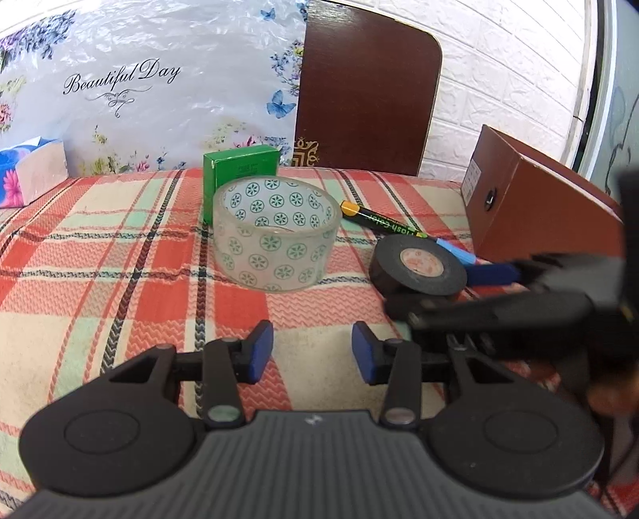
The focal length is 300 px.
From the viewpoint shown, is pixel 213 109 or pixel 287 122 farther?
pixel 287 122

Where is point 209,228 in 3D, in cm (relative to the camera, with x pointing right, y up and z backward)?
(-8.1, 2.4, -23.0)

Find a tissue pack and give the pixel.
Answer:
(28,175)

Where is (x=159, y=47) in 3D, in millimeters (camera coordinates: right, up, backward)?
(-184, 257, -262)

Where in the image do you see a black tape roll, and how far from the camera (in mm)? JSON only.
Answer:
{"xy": [417, 265], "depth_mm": 209}

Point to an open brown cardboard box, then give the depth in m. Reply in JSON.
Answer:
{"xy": [547, 208], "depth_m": 0.200}

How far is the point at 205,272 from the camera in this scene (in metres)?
0.189

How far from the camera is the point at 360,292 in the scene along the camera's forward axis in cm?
20.2

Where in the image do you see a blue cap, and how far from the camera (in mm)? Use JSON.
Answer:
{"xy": [457, 251], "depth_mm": 237}

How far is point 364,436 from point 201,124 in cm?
38.1

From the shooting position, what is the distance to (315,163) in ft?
1.326

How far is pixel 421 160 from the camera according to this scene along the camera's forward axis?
1.426 ft

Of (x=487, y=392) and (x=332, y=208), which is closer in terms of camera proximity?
(x=487, y=392)

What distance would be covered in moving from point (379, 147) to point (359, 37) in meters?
0.166

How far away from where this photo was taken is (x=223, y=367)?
8.1cm

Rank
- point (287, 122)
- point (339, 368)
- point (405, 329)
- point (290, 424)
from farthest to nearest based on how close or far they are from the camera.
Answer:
point (287, 122) > point (405, 329) > point (339, 368) > point (290, 424)

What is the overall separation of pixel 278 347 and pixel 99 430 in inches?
4.41

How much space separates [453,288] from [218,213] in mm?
165

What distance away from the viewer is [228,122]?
34.4cm

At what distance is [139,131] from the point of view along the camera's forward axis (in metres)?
0.315

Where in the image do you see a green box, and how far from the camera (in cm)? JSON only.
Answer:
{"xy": [239, 175], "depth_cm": 22.0}

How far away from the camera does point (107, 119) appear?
29.0 centimetres
